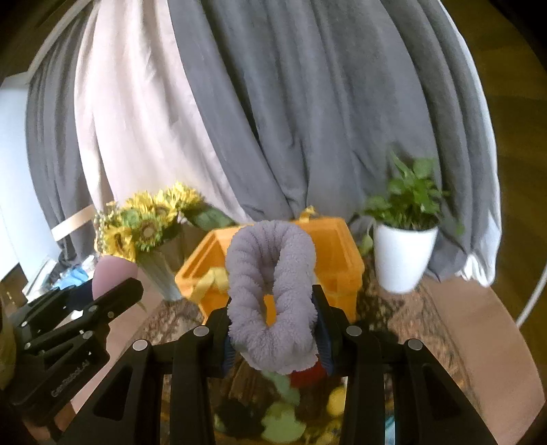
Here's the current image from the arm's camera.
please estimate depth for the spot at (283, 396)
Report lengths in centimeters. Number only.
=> 24.1
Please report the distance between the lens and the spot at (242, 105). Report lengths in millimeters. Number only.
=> 415
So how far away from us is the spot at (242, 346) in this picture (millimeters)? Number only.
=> 76
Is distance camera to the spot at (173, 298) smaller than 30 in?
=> Yes.
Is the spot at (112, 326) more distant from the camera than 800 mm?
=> No.
